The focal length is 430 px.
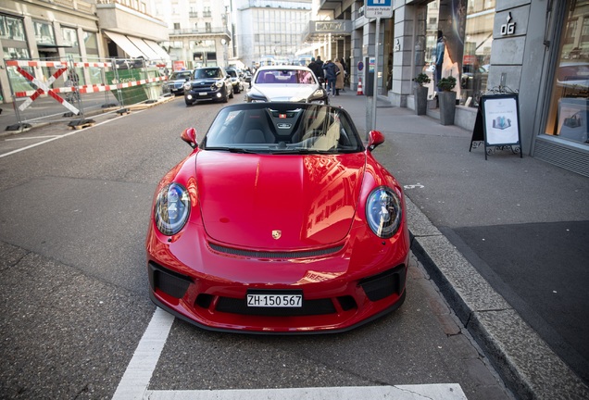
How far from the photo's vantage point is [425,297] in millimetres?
3172

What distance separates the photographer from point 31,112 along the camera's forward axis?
14.1 metres

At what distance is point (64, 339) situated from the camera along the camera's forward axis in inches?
104

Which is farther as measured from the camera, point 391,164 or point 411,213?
point 391,164

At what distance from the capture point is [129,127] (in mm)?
12617

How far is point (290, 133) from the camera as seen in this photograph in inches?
156

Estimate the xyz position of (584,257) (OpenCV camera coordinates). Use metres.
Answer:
(2.43, 0.48, 3.57)

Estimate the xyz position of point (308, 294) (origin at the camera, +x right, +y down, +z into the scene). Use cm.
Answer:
(8, 53, 237)

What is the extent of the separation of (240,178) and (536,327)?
7.10 feet

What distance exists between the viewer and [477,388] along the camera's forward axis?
2258mm

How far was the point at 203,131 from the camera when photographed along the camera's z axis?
35.8ft

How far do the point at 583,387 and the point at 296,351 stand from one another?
4.90 feet

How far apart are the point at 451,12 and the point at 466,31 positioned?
5.29 ft

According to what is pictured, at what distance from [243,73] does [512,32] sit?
40420mm

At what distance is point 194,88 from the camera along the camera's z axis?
62.5 ft

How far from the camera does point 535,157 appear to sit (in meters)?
7.14

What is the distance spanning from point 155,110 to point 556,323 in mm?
17301

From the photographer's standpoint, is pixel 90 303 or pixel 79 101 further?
pixel 79 101

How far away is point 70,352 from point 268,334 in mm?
1170

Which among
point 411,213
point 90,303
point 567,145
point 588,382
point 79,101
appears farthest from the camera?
point 79,101

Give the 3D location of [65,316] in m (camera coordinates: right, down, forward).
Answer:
(-1.55, 0.79, 2.89)

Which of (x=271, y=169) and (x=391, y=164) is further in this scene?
(x=391, y=164)

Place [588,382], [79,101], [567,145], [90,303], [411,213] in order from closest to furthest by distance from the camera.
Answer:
[588,382] → [90,303] → [411,213] → [567,145] → [79,101]
